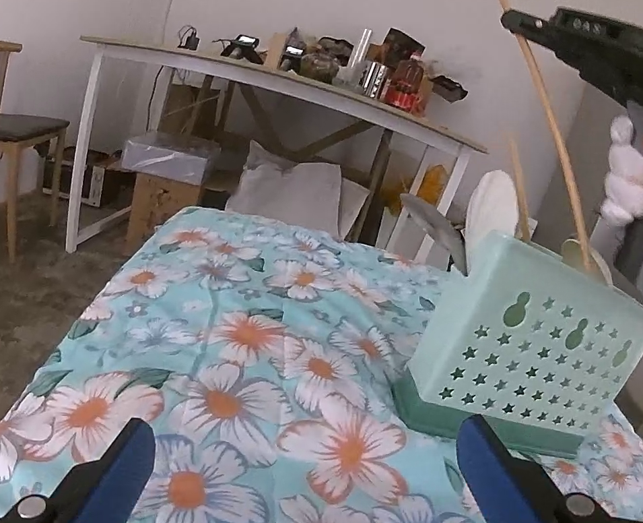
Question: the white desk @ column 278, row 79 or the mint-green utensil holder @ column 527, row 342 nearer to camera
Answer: the mint-green utensil holder

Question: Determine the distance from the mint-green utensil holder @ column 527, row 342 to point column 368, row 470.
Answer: roughly 132 mm

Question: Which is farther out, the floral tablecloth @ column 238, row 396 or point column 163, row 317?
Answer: point column 163, row 317

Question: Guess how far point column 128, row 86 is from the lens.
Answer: roughly 2025 mm

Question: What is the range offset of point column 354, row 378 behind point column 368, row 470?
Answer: roughly 55 mm

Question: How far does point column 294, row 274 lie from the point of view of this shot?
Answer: roughly 373 mm

